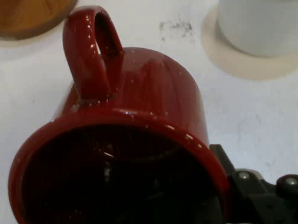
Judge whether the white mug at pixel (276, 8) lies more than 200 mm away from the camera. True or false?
True

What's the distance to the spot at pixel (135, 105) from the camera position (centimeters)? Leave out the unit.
12.8

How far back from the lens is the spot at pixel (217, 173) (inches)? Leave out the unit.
5.3

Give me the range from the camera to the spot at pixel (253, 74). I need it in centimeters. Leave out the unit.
35.5

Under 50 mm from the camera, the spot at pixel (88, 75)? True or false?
False

